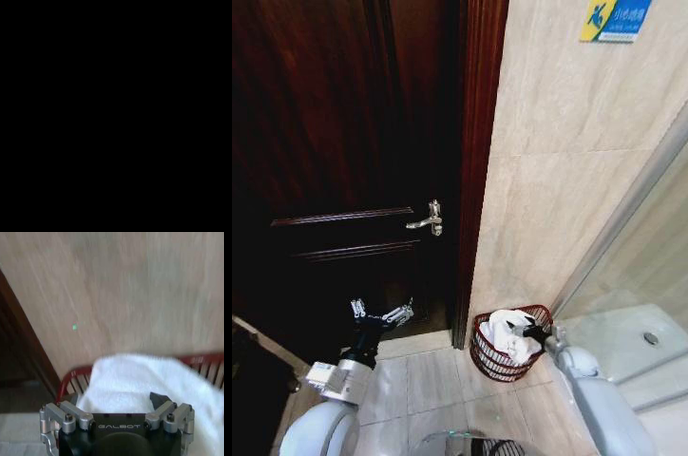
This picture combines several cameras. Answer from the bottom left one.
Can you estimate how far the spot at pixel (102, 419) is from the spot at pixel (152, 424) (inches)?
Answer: 1.8
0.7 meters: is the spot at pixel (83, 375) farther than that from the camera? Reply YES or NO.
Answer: NO
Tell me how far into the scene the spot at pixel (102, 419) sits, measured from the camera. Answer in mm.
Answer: 140
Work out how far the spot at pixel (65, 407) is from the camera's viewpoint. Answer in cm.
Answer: 14.5
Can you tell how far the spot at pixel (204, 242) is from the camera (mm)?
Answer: 195
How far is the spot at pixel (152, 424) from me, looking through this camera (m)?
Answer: 0.125
